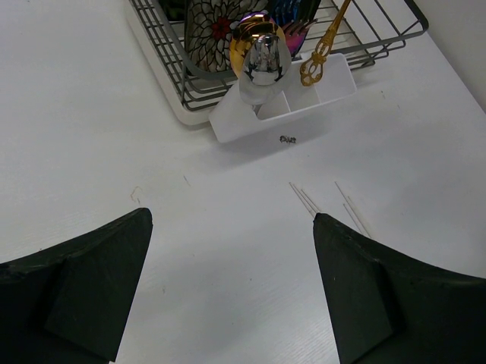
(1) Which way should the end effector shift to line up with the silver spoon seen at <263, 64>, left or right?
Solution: right
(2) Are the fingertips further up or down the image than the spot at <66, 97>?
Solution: down
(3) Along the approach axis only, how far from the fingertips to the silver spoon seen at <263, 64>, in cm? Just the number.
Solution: 11.2
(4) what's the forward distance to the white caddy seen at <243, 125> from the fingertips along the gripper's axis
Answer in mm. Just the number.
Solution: 157
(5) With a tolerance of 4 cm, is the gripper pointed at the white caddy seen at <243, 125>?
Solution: no
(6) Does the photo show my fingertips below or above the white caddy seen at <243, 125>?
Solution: below
